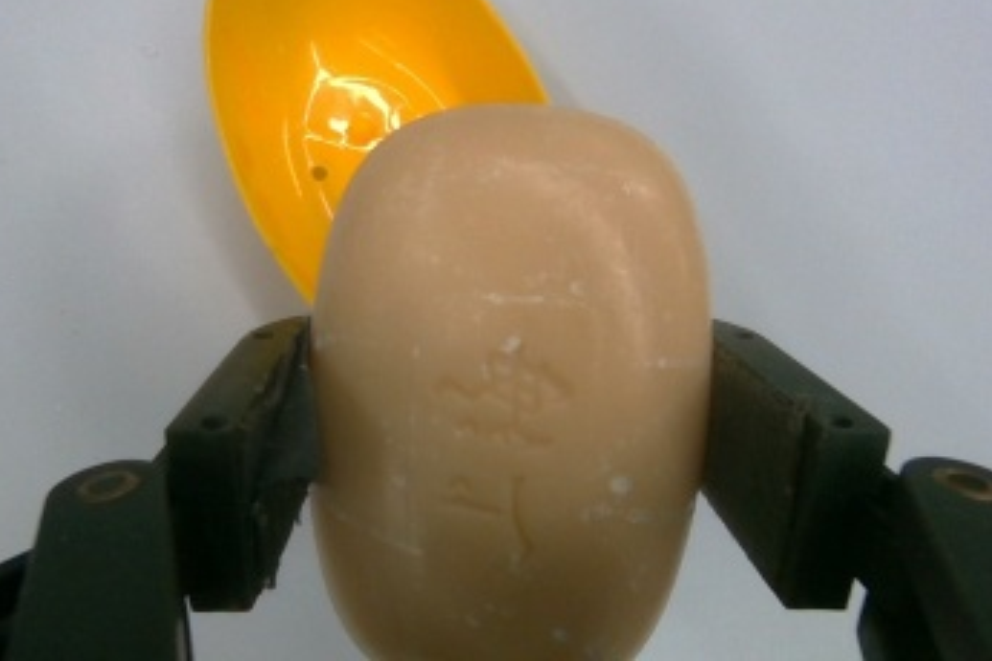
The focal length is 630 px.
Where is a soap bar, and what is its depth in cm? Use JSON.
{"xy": [513, 311], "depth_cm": 7.5}
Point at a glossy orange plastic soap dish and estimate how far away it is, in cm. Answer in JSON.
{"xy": [349, 50], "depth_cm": 17.5}
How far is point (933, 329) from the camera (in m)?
0.220
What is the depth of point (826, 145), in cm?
22.0
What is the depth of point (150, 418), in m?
0.187
